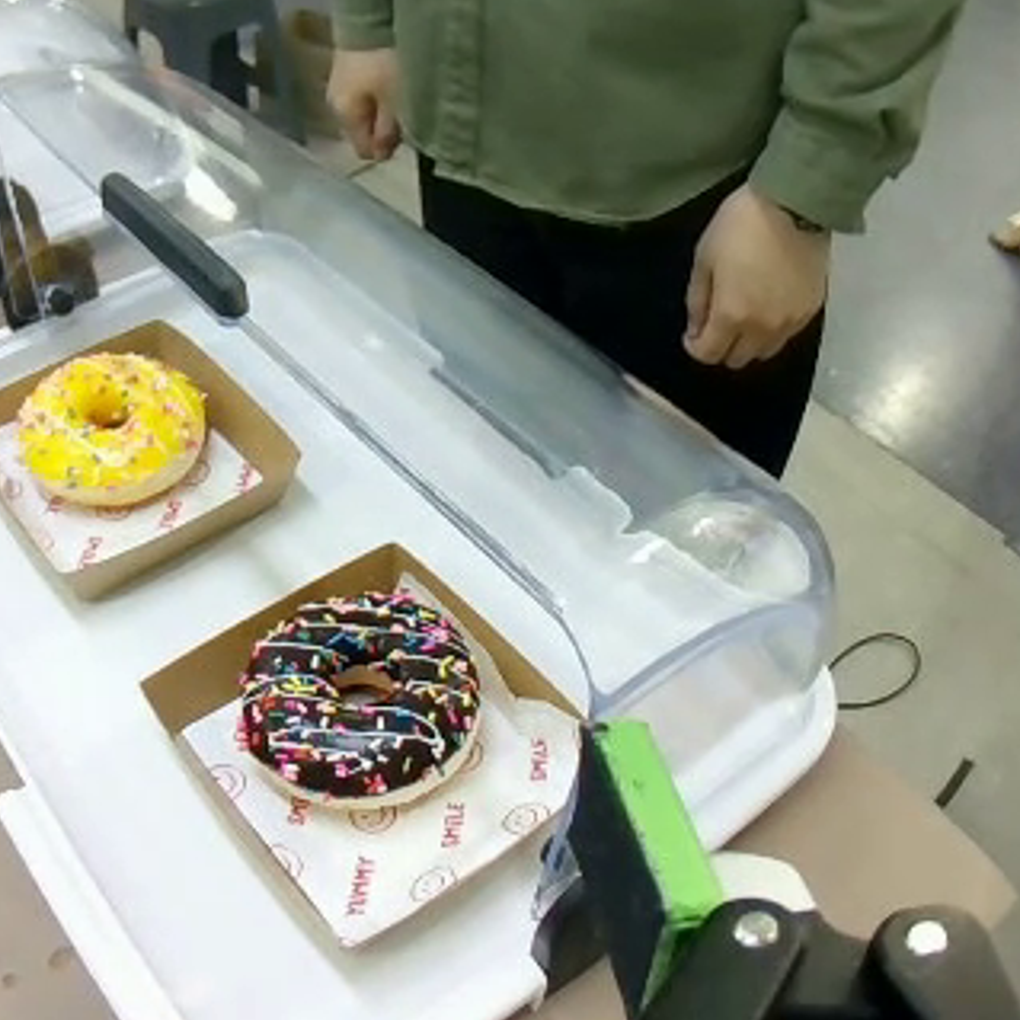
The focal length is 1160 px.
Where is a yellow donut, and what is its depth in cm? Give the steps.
Position in the image: (116, 426)
Endpoints: (20, 431), (206, 431)
Apparent size = 206 - 20 = 186 px
Actual size ≈ 9.2 cm
Distance from the camera = focal length * actual size / apparent size = 1160 * 9.2 / 186 = 57.4 cm
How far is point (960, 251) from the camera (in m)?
2.022
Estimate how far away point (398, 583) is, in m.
0.499
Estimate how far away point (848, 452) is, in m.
1.647
